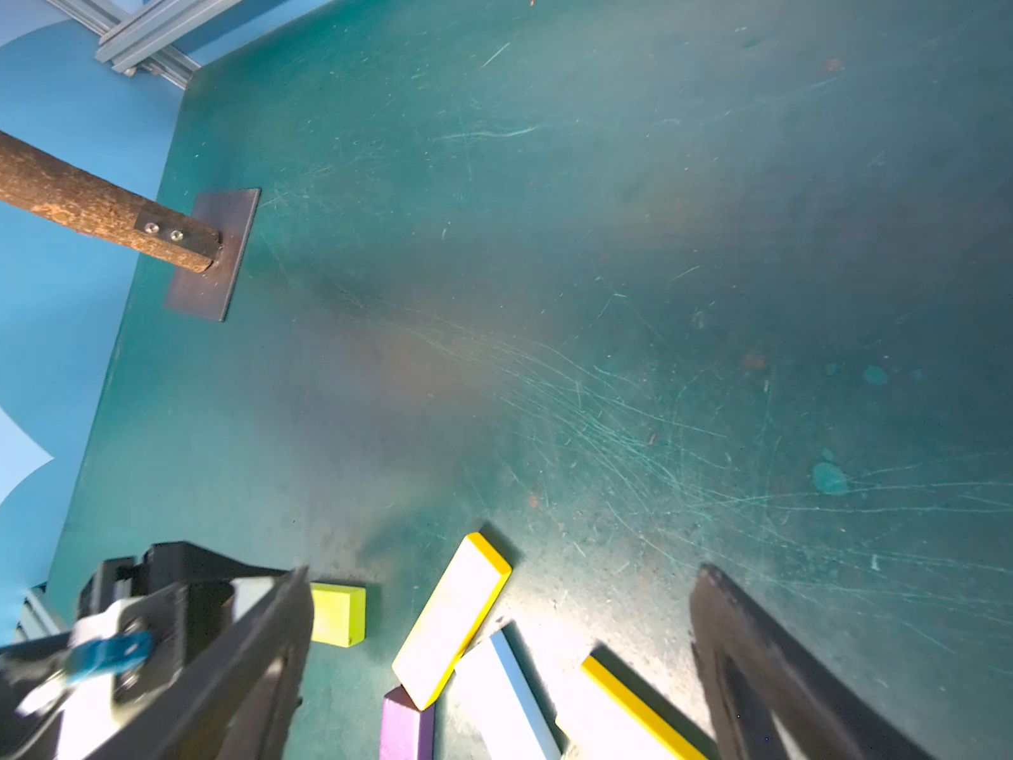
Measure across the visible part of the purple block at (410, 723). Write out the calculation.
Real span: about 3.1 cm
Edge pixels: (381, 722), (433, 724)
Span in the image = sqrt((433 - 381)^2 + (724 - 722)^2) = 52 px
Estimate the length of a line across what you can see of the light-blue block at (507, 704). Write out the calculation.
Real span: about 3.6 cm
Edge pixels: (474, 721), (532, 693)
Span in the image = sqrt((532 - 474)^2 + (721 - 693)^2) = 64 px
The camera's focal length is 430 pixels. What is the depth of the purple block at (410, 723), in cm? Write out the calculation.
Depth = focal length * real span / span in the image = 430 * 3.1 / 52 = 25.6 cm
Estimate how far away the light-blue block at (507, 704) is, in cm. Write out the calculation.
Depth = focal length * real span / span in the image = 430 * 3.6 / 64 = 24.2 cm
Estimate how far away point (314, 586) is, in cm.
30.5
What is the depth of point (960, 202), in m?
0.181
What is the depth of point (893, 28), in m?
0.205
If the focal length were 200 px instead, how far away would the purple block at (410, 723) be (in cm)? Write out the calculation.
Depth = focal length * real span / span in the image = 200 * 3.1 / 52 = 11.9 cm
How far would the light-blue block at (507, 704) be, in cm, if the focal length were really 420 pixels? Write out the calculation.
Depth = focal length * real span / span in the image = 420 * 3.6 / 64 = 23.6 cm
